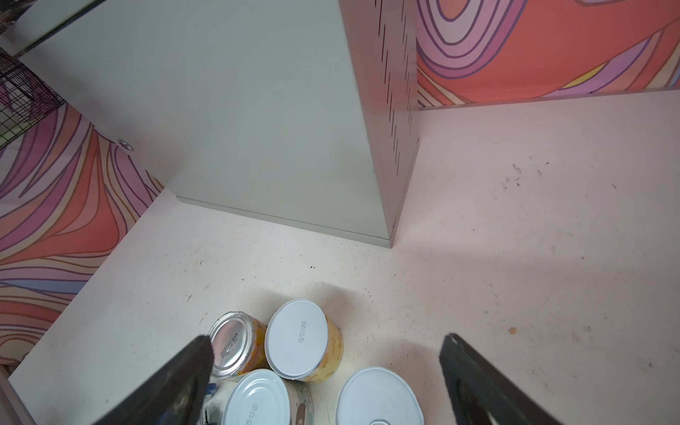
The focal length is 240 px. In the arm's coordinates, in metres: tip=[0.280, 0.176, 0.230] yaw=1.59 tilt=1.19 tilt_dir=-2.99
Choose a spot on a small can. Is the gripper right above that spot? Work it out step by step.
Small can: at (237, 331)
Spot straight below the gripper: (380, 391)
Offset right in the image ≈ -0.152 m
Offset up in the image ≈ 0.058 m
Image right, in the arm's axes = (cos(yaw), sin(yaw)) = (cos(1.59), sin(1.59)) = (-0.019, 1.000)
Image up, in the arm's axes = (-sin(yaw), cos(yaw)) = (-1.000, -0.019)
Move = offset right × image right + offset up × image up = -0.152 × (-0.019, 1.000) + 0.058 × (-1.000, -0.019) = (-0.055, -0.153) m
New position = tip + move = (0.280, 0.176) + (-0.055, -0.153) = (0.225, 0.023) m
Length of the move = √((-0.055)² + (-0.153)²) = 0.163 m
Lined up (within 0.02 m)? 0.163 ≥ 0.02, so no
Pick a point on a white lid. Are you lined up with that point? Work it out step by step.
White lid: at (296, 337)
Spot straight below the gripper: (380, 391)
Offset right in the image ≈ -0.085 m
Offset up in the image ≈ 0.050 m
Image right, in the arm's axes = (cos(yaw), sin(yaw)) = (cos(1.59), sin(1.59)) = (-0.019, 1.000)
Image up, in the arm's axes = (-sin(yaw), cos(yaw)) = (-1.000, -0.019)
Move = offset right × image right + offset up × image up = -0.085 × (-0.019, 1.000) + 0.050 × (-1.000, -0.019) = (-0.048, -0.086) m
New position = tip + move = (0.280, 0.176) + (-0.048, -0.086) = (0.232, 0.090) m
Length of the move = √((-0.048)² + (-0.086)²) = 0.098 m
Lined up (within 0.02 m)? 0.098 ≥ 0.02, so no
